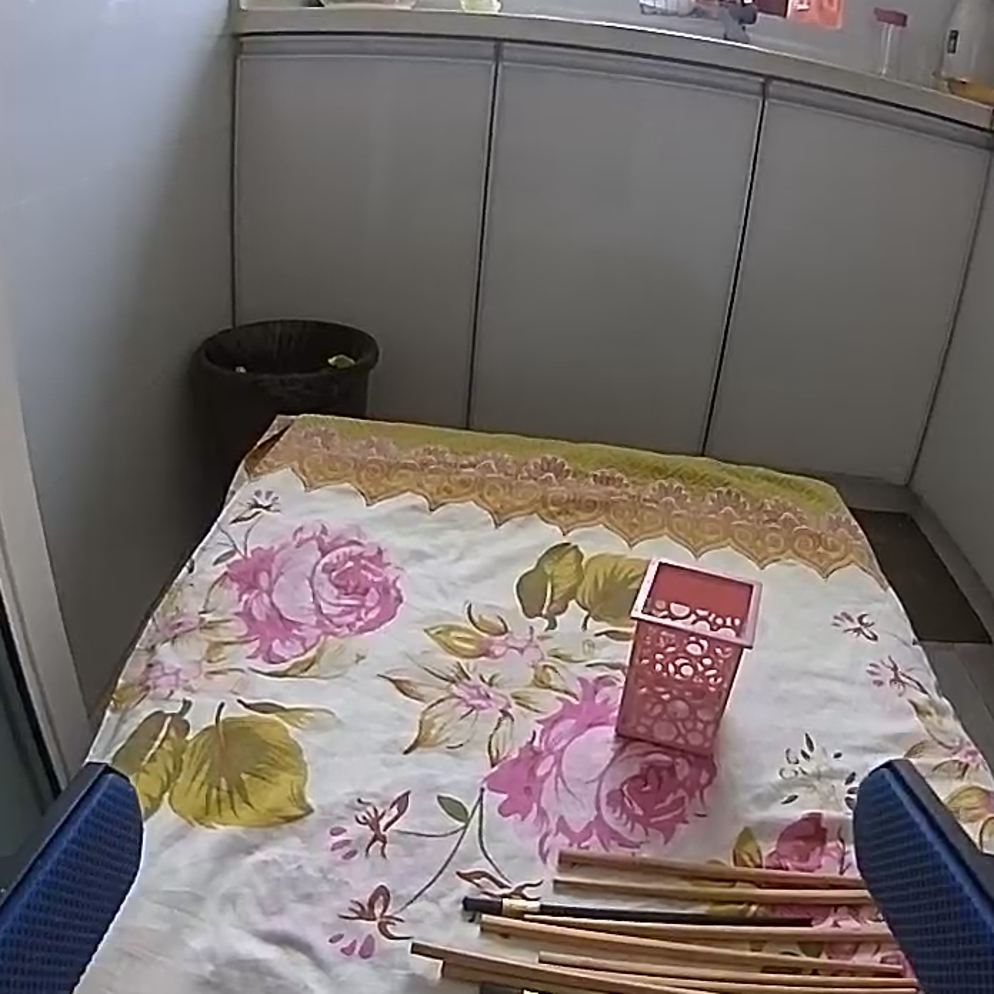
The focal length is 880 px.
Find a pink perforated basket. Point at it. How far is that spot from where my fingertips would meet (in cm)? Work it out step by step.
Where the fingertips would meet: pixel (500, 759), depth ≈ 13.1 cm
Pink perforated basket: pixel (673, 694), depth ≈ 54.4 cm
Ahead = object depth − fingertip depth = 54.4 − 13.1 = 41.3 cm
Right of the fingertips ≈ 10.8 cm
Down from the fingertips ≈ 6.9 cm
Total distance = √(ahead² + right² + down²) = √(41.3² + 10.8² + 6.9²) = 43.2 cm
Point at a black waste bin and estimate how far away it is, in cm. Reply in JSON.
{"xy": [292, 384], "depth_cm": 109.5}
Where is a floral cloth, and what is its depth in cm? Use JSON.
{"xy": [363, 707], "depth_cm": 57.5}
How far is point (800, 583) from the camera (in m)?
0.75
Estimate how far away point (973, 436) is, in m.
1.26
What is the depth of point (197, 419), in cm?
124.0
